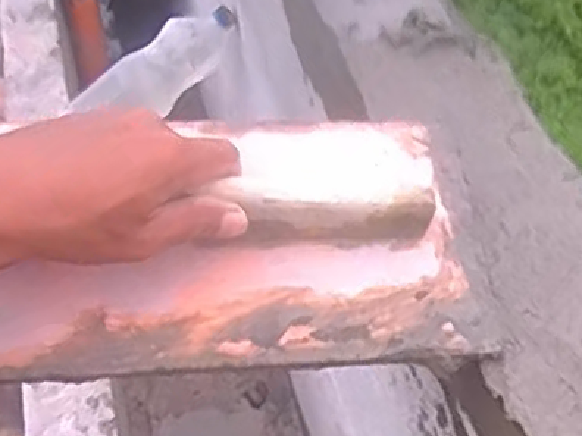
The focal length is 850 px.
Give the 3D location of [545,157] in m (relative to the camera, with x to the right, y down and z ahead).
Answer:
(0.175, -0.041, 0.576)

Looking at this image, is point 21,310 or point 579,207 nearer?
point 21,310

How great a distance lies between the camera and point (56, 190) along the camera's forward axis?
0.391 metres

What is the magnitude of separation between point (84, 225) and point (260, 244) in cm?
12.2

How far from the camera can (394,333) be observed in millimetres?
456

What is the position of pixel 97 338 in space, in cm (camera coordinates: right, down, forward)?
(-10.1, 6.3, 45.0)

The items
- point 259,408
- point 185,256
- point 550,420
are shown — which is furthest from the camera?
point 259,408

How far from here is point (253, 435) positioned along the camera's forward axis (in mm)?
1199

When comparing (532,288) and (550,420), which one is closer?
(550,420)

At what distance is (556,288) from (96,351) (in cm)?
26.4

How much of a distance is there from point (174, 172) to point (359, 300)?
12.8 cm

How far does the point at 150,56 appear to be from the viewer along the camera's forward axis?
115.9 centimetres

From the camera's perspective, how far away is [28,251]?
391 mm

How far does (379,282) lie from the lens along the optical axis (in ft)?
1.562

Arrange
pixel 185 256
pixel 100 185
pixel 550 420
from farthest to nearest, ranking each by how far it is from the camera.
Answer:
pixel 185 256 > pixel 550 420 > pixel 100 185

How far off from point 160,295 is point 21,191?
10.7cm

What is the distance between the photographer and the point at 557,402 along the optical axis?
44.3 cm

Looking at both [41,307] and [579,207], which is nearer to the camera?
[41,307]

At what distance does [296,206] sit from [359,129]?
0.094 m

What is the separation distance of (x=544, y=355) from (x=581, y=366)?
20 mm

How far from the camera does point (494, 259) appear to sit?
0.509 meters

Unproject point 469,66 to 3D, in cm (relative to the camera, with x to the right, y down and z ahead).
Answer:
(13.7, -11.6, 64.7)

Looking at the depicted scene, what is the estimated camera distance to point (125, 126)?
415 mm
